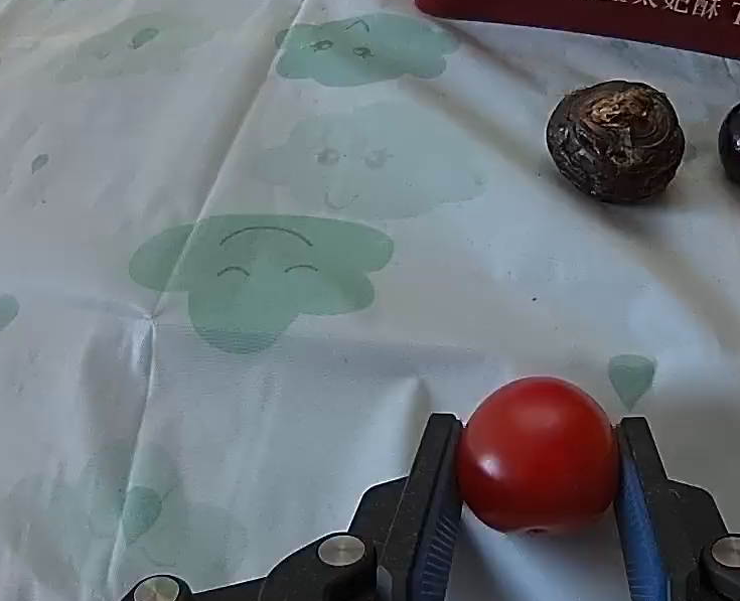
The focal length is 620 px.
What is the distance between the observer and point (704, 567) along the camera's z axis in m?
0.07

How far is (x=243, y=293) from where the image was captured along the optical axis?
15.4cm

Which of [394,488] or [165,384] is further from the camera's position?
[165,384]

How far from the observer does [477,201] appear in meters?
0.16

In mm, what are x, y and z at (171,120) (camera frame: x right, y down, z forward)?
(-70, -58, 196)

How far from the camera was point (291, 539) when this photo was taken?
122 mm

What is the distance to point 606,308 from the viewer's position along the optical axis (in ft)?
0.46

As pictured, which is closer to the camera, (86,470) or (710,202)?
(86,470)

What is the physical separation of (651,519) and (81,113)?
22.1 cm

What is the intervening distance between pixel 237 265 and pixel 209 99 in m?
0.07

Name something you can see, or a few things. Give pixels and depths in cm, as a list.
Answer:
- red tomato (538, 469): 9.7 cm

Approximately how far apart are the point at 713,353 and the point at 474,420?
0.217ft

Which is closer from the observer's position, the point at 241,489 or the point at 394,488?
the point at 394,488

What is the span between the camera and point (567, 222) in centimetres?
15.6

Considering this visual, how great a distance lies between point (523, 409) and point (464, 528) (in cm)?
3.2

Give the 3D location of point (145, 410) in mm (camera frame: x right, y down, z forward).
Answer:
(-55, 26, 141)

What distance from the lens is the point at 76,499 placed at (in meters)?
0.13

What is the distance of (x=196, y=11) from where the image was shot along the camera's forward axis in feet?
0.77
